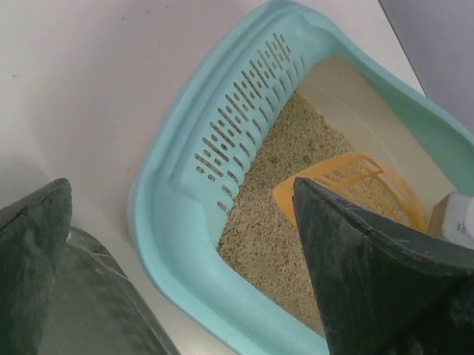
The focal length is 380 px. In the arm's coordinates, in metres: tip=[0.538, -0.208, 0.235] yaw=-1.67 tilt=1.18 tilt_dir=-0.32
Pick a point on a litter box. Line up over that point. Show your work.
Litter box: pixel (215, 128)
Spot straight below the gripper: (72, 216)
Gap right in the picture ~ 0.082 m
Gap up in the picture ~ 0.062 m
Picture right, in the arm's axes = (cos(yaw), sin(yaw)) = (cos(-1.67), sin(-1.67)) = (-0.099, -0.995)
Picture up, in the arm's axes = (-sin(yaw), cos(yaw)) = (0.995, -0.099)
Move = gap right * picture right + gap up * picture up = 0.082 * (-0.099, -0.995) + 0.062 * (0.995, -0.099) = (0.054, -0.088) m
Goal = tip + move = (0.538, -0.208) + (0.054, -0.088) = (0.592, -0.296) m
Length of the move = sqrt(0.054**2 + (-0.088)**2) = 0.103 m
Already lined up (within 0.02 m)? 0.103 >= 0.02, so no
